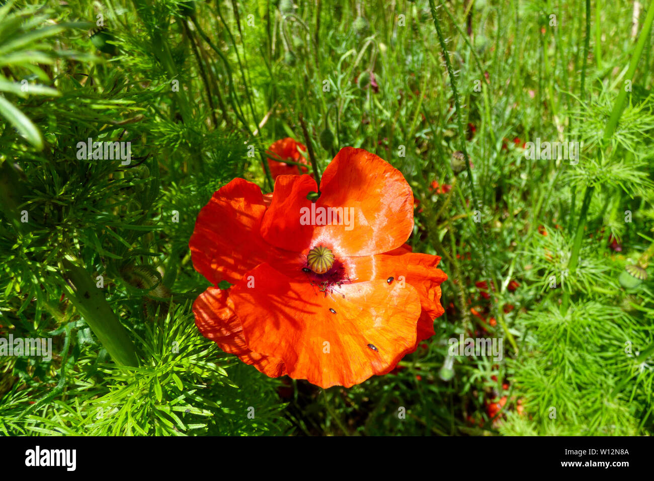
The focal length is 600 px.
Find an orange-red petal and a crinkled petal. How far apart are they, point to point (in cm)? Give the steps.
Orange-red petal: pixel (350, 193), depth ≈ 19.6 cm
Crinkled petal: pixel (326, 330), depth ≈ 18.1 cm
Difference across the image ≈ 4.4 cm
Depth difference = 19.6 - 18.1 = 1.5 cm
Distance = √(difference across the image² + depth difference²) = √(4.4² + 1.5²) = 4.6 cm
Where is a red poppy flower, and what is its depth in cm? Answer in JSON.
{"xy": [299, 283], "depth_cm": 19.5}
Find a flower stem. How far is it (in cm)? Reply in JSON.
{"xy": [311, 152], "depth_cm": 20.9}
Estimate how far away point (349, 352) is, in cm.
17.6
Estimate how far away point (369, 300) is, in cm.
19.1
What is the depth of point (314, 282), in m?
0.202
